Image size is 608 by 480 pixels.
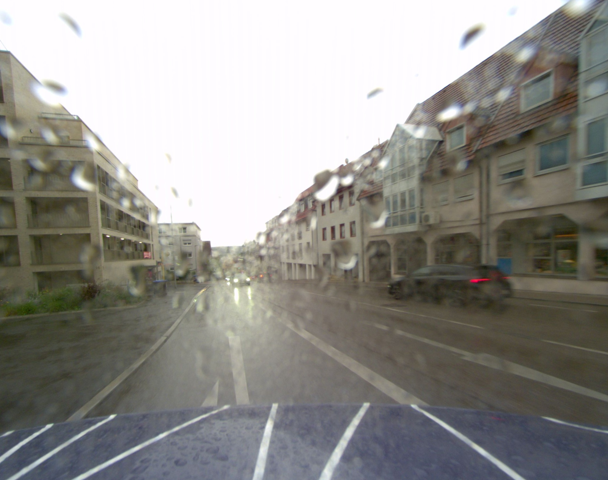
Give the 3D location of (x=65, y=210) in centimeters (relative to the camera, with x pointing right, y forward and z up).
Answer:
(-2095, 2200, 261)

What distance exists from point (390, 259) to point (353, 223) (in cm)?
441

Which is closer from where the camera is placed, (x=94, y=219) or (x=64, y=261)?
(x=94, y=219)

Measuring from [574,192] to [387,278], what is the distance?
14.0 m

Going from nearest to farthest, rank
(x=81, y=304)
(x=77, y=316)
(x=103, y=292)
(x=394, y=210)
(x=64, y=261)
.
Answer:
(x=77, y=316) < (x=81, y=304) < (x=103, y=292) < (x=394, y=210) < (x=64, y=261)

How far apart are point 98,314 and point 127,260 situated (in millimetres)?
18962

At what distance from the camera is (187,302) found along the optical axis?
1377cm

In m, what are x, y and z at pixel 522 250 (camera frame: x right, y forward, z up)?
(10.86, 14.91, -0.65)

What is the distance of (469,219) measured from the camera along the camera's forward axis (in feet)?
49.0

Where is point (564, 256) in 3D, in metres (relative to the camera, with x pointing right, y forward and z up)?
(12.07, 14.05, -0.88)

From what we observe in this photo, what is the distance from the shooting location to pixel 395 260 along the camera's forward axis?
20128 mm

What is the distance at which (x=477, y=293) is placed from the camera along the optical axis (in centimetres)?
850

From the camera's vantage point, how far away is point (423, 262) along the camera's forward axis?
73.0ft

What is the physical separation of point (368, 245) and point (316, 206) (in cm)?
1173

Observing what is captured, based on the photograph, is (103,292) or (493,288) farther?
(103,292)

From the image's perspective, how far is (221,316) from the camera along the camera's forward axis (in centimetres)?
941

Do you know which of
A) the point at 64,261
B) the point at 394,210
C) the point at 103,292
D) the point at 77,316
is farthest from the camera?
the point at 64,261

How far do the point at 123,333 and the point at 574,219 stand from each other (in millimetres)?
16165

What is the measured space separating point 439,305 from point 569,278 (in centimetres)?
743

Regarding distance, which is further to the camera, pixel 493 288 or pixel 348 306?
pixel 348 306

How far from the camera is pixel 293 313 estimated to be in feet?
31.6

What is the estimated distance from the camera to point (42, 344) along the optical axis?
5.99 m

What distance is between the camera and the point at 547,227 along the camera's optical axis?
14.0m
